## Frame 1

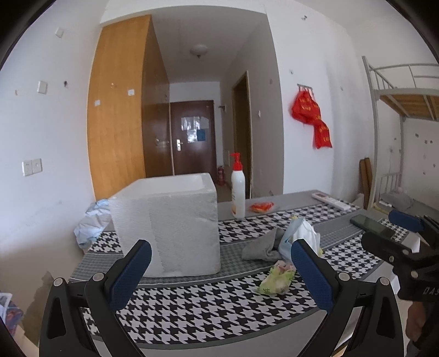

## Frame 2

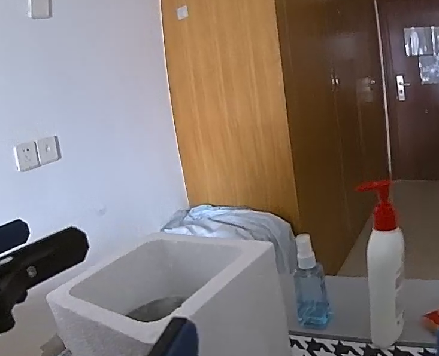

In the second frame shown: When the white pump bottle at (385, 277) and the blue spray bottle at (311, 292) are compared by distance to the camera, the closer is the white pump bottle.
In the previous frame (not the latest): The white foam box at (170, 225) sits 25 centimetres from the camera.
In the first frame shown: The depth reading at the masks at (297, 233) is 33 centimetres.
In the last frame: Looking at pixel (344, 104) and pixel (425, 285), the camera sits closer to pixel (425, 285).
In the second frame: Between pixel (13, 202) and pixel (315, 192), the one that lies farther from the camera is pixel (315, 192).
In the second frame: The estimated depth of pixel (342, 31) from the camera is 220 centimetres.
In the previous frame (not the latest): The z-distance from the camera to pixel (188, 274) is 28 centimetres.
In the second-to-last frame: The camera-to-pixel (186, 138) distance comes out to 372 centimetres.
